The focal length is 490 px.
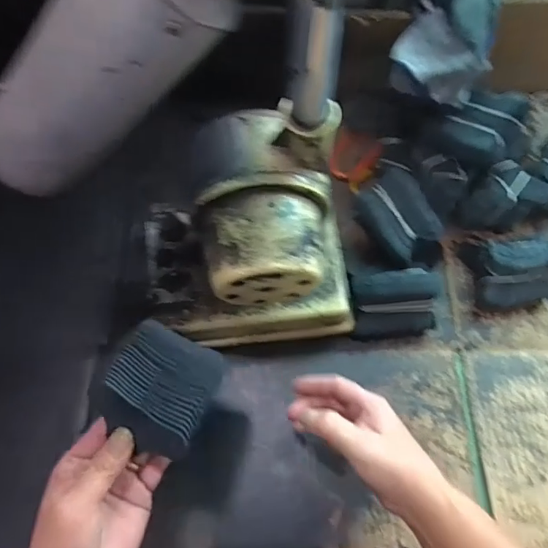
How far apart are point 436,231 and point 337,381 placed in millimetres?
199

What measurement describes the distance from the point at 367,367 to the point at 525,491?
0.595ft

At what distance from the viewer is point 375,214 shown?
538 millimetres

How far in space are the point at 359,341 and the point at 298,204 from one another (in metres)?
0.21

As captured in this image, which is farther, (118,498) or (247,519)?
(247,519)

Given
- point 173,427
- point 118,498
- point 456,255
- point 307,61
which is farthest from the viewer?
point 456,255

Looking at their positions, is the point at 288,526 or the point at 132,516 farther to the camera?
the point at 288,526

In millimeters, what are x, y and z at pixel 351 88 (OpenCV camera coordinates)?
(99, -239, 612)

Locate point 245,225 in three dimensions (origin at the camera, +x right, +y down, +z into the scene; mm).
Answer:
(-22, -38, 376)

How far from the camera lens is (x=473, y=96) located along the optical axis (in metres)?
0.51

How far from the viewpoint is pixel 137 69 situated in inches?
9.07

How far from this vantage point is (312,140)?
0.36 m

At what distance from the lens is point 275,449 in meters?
0.50

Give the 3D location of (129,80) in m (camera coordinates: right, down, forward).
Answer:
(-0.071, -0.096, 0.237)

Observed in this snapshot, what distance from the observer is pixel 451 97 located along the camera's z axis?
19.40 inches

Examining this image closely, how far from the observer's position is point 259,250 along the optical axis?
36.7 centimetres

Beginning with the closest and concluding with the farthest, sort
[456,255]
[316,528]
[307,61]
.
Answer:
[307,61] → [316,528] → [456,255]

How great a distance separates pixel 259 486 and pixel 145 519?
0.482ft

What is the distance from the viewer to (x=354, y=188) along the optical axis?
1.981 ft

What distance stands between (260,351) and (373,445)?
0.578 feet

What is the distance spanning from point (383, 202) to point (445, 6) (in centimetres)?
20.6

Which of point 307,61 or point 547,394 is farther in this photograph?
point 547,394

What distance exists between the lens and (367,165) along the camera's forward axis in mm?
608
